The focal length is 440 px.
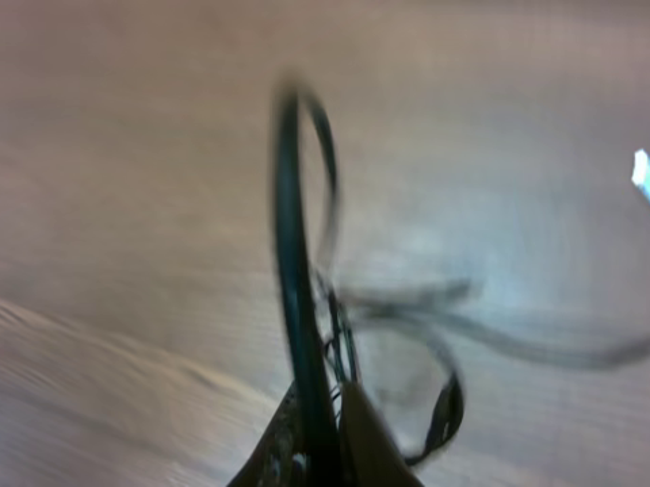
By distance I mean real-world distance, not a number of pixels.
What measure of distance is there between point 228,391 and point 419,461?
16.2 cm

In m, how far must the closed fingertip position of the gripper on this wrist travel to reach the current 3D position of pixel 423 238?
0.276

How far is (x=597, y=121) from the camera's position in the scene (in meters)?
0.343

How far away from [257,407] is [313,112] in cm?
25.8

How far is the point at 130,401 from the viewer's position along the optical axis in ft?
1.262

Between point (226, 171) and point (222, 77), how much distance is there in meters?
0.094

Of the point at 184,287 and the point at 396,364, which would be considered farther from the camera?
the point at 184,287

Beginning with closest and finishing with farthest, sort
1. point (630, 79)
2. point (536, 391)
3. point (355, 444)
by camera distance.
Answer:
1. point (355, 444)
2. point (536, 391)
3. point (630, 79)

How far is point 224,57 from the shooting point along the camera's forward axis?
42.3 cm

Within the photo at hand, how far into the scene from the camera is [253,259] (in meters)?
0.383

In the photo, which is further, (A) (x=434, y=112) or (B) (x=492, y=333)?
(A) (x=434, y=112)

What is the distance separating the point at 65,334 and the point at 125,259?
3.49 inches

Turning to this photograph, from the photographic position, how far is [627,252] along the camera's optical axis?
0.323 metres

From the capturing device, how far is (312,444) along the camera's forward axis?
6.7 cm

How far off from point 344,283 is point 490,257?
0.389ft

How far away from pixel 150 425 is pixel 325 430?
0.362m

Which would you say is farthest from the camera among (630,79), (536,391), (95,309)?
(95,309)

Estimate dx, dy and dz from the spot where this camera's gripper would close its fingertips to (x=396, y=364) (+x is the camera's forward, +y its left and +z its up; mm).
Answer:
(250, -54, -61)

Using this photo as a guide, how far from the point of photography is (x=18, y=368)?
0.412 m

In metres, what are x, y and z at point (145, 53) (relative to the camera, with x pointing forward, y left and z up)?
(0.443, 0.180, 0.192)

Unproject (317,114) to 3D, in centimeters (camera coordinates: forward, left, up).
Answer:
(39.4, 0.6, 11.6)

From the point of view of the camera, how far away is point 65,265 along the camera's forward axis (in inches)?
16.56

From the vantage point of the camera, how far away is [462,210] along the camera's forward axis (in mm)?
354

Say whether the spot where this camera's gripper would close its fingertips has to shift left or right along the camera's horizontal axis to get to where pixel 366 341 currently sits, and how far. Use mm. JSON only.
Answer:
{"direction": "right", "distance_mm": 31}

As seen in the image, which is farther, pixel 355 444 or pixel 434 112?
pixel 434 112

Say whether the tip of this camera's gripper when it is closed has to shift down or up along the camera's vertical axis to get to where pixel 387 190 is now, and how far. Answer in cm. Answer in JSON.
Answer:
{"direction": "up", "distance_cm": 7.9}

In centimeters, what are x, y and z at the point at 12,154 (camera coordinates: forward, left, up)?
(45.5, 32.1, 9.1)
